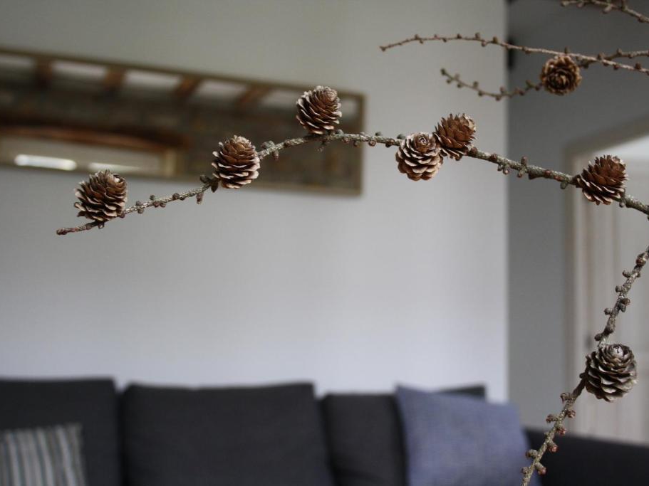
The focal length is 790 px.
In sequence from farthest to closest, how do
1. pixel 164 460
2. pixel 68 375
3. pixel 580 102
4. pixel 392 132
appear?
pixel 580 102 > pixel 392 132 > pixel 68 375 > pixel 164 460

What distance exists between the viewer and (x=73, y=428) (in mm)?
2579

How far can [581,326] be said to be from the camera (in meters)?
4.94

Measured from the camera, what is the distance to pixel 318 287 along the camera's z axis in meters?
3.51

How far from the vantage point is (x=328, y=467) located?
2.92m

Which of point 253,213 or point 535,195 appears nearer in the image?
point 253,213

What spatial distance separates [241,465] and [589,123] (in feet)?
10.7

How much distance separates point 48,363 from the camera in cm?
311

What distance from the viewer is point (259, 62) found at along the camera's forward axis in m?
3.50

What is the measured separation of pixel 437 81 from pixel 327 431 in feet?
5.81

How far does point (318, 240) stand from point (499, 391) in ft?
3.82

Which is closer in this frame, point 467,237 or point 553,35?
point 467,237

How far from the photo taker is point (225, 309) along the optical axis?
11.0 ft

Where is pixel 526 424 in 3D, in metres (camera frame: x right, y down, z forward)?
(1.39, 1.25, 5.43)

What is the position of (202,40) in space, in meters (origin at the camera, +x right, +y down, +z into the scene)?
(-0.53, -0.87, 3.42)

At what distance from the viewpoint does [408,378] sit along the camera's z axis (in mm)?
3624

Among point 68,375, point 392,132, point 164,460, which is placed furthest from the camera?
point 392,132

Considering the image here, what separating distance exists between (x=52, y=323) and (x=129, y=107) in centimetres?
92

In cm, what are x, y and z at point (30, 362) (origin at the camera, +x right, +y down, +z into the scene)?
(-115, 47, 309)

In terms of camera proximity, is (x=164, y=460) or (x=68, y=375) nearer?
(x=164, y=460)

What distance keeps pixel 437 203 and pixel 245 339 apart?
44.0 inches

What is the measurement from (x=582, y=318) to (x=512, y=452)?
2.23 meters

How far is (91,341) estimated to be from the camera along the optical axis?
317 centimetres
